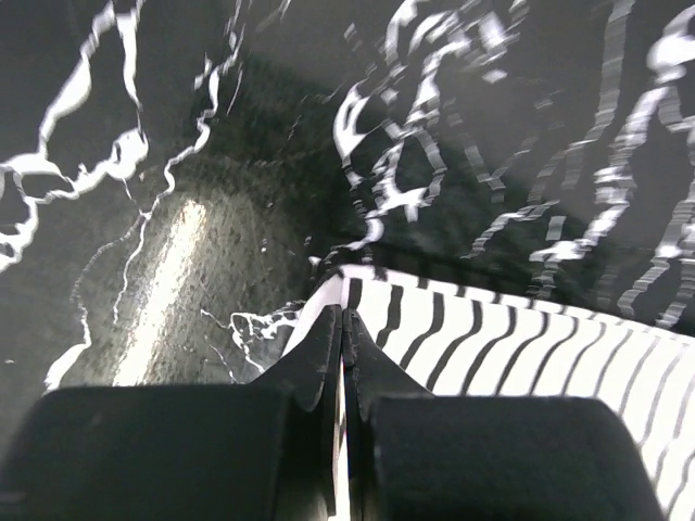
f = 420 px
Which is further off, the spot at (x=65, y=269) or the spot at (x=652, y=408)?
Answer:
The spot at (x=652, y=408)
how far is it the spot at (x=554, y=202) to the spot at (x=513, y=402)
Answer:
18cm
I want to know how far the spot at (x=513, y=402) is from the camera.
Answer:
3cm
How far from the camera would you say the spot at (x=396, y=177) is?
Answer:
18cm
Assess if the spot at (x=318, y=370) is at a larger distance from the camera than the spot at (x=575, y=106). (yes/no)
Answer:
No
